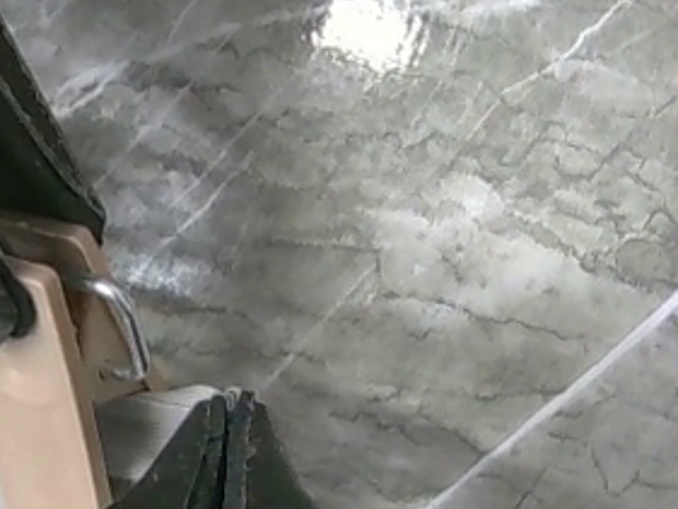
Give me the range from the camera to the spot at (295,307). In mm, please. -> That's 189 mm.
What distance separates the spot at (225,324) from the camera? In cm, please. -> About 19.2 cm from the camera.
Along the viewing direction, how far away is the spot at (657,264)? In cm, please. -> It's 17.7 cm away.
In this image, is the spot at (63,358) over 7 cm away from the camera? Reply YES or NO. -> YES
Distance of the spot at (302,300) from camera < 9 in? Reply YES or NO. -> YES
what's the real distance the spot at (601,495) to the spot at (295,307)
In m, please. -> Roughly 0.069 m in a straight line.
